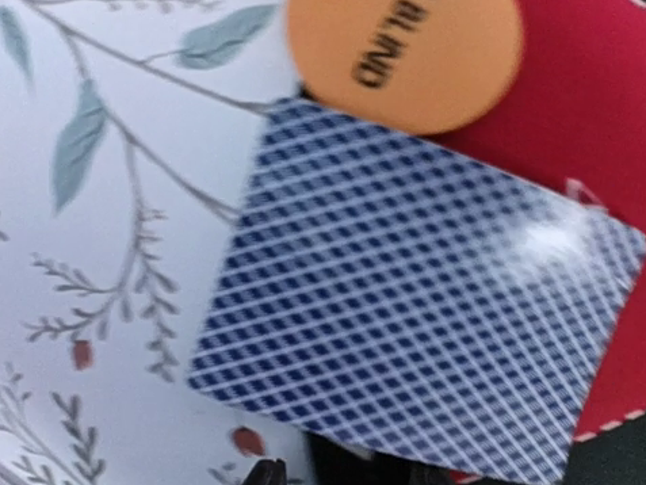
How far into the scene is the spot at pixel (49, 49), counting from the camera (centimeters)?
9
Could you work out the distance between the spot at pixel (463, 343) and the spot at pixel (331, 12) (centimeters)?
7
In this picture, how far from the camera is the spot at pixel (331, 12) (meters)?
0.08
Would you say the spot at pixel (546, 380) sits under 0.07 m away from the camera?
no
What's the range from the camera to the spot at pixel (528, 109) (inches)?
3
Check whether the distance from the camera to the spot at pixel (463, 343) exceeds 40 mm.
yes
